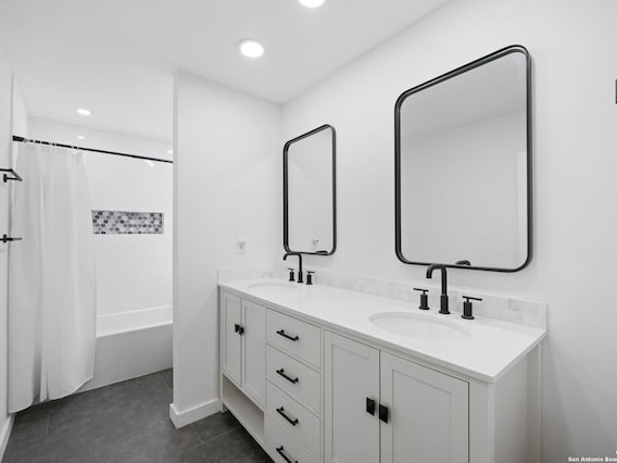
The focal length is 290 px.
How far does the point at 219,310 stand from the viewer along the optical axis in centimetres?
216

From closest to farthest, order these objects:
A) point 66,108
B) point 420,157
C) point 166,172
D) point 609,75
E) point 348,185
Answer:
point 609,75 < point 420,157 < point 348,185 < point 66,108 < point 166,172

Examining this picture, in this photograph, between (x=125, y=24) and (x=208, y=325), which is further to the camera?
(x=208, y=325)

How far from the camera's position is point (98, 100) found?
98.1 inches

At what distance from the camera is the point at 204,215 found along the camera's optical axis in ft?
6.92

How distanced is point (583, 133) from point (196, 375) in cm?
244

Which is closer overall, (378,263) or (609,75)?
(609,75)

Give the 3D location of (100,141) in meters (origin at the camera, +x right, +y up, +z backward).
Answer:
(-2.21, 0.95, -3.17)

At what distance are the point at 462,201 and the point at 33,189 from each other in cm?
287

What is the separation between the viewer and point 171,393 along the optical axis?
2.34 metres

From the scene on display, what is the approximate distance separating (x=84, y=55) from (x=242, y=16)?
1124mm

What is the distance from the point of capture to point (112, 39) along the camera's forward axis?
67.6 inches

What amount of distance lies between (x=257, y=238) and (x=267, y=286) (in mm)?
413

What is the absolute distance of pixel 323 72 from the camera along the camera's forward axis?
6.68ft

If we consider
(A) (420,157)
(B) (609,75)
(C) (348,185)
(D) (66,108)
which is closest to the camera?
(B) (609,75)

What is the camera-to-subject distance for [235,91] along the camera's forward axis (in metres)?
2.27

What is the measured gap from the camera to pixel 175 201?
6.64ft

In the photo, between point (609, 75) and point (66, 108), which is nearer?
point (609, 75)

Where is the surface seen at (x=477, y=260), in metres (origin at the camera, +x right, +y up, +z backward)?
(0.76, -0.13, -1.31)

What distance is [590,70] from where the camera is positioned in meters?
1.02

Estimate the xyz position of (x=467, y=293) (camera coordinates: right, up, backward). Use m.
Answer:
(0.73, -0.29, -1.33)

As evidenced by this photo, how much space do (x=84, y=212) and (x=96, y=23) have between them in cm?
145

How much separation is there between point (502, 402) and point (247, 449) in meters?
1.48
